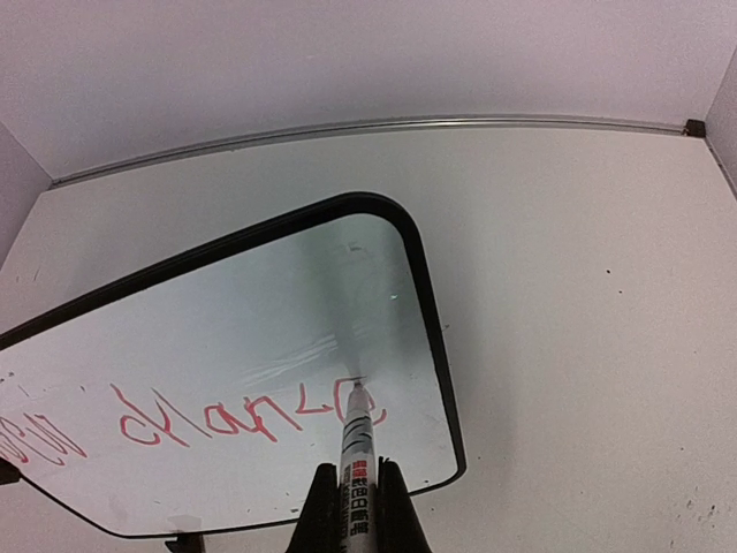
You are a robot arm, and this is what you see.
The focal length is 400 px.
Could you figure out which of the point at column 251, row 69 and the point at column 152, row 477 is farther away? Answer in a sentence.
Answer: I'd go with the point at column 251, row 69.
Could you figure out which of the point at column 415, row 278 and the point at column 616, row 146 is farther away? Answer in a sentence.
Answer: I'd go with the point at column 616, row 146.
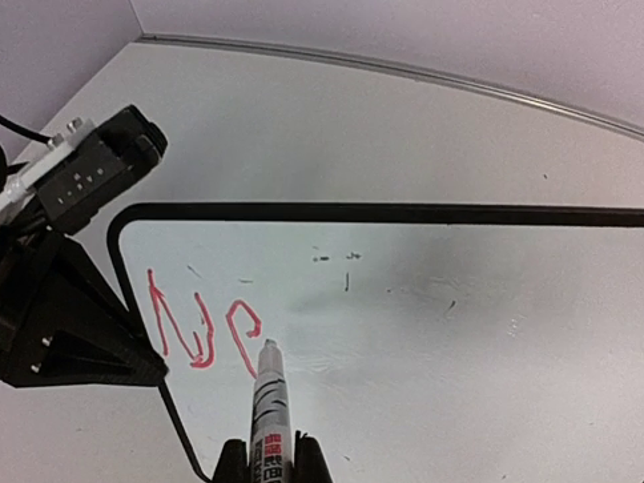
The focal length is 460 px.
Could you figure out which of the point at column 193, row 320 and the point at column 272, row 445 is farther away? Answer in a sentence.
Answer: I'd go with the point at column 193, row 320.
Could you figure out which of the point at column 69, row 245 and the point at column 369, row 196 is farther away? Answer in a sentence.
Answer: I'd go with the point at column 369, row 196.
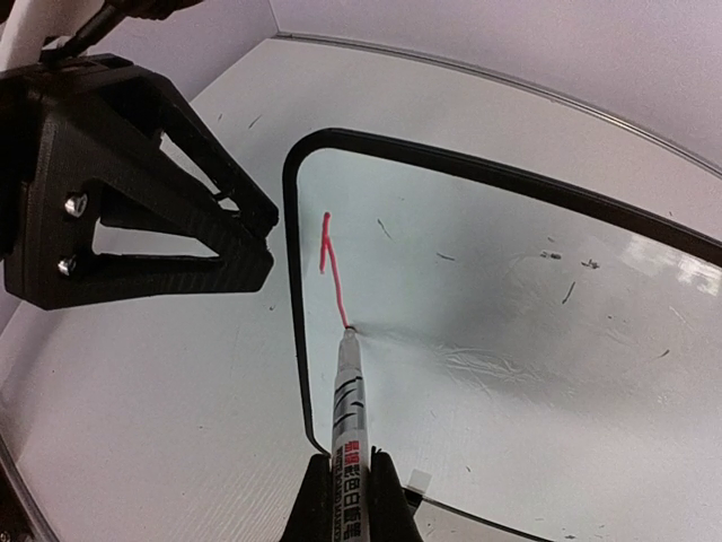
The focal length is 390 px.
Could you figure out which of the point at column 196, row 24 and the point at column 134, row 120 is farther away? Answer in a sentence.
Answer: I'd go with the point at column 196, row 24.
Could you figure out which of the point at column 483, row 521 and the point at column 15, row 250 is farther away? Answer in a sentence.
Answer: I'd go with the point at column 483, row 521.
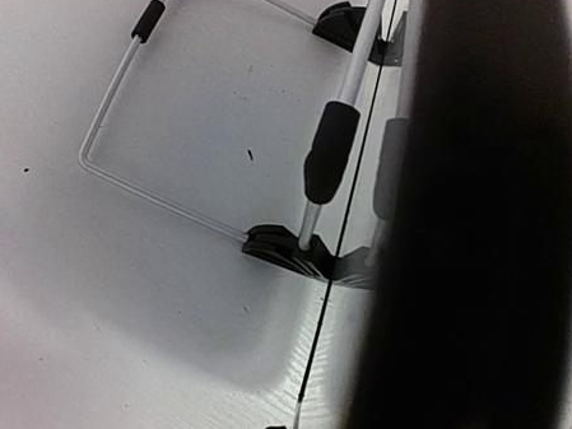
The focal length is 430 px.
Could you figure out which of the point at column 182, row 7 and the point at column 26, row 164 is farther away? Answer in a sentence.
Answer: I'd go with the point at column 182, row 7.
